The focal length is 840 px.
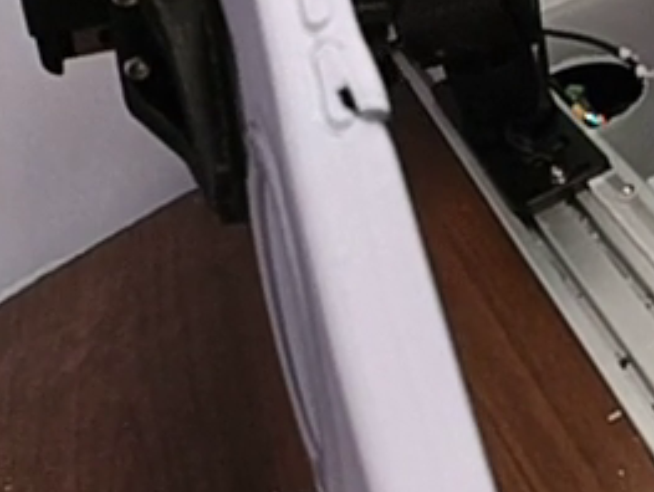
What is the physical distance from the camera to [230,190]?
0.483ft

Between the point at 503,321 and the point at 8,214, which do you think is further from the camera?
the point at 8,214

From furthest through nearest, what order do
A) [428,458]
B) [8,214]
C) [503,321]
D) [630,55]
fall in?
[8,214]
[630,55]
[503,321]
[428,458]

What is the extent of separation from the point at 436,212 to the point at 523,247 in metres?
0.081

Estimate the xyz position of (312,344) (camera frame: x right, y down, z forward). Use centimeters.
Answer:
(-0.2, 1.1, 9.1)

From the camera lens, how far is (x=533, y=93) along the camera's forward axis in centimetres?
54.0

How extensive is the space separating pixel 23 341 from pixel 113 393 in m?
0.159

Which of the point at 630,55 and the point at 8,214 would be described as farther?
the point at 8,214

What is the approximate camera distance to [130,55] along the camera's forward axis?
0.194m

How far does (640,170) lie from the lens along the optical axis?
0.497 m

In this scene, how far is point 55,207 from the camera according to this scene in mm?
792

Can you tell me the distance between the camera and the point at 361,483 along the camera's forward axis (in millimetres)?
79

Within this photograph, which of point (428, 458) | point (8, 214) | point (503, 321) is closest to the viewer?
point (428, 458)

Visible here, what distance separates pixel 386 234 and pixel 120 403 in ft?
1.662

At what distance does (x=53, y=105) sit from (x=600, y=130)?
47.6cm

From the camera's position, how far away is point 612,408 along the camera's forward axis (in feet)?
1.249

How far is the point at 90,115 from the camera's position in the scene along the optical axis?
74.7 centimetres

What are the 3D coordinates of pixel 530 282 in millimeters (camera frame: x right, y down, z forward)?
(117, 20, 469)

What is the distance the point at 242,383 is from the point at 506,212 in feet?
0.652

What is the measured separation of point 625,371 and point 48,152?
0.569 meters

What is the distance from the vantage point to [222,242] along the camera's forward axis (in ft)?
2.128

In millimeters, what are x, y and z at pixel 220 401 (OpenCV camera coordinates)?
(-68, 95, 515)
